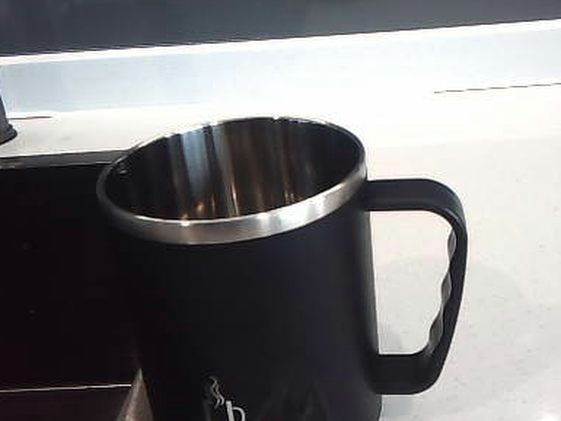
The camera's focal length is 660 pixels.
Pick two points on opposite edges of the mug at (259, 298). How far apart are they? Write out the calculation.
Actual span: about 10.8 cm
Edges: (134, 331), (467, 245)
Apparent span = sqrt((467 - 134)^2 + (331 - 245)^2) = 344 px
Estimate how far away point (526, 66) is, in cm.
59.5
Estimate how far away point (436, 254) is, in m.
0.359
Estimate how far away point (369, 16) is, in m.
0.599
